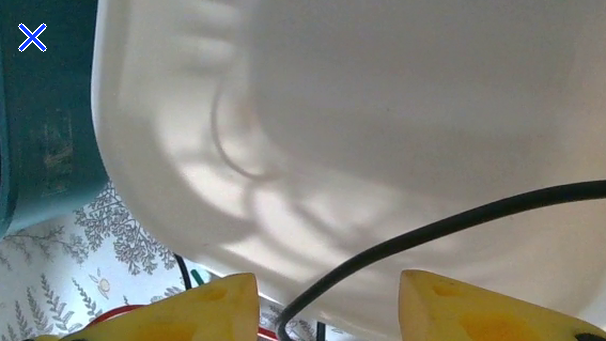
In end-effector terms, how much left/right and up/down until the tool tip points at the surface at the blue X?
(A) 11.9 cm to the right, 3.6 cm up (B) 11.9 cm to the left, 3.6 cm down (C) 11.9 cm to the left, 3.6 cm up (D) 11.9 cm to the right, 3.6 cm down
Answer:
C
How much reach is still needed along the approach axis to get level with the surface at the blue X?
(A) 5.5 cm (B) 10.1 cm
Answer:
B
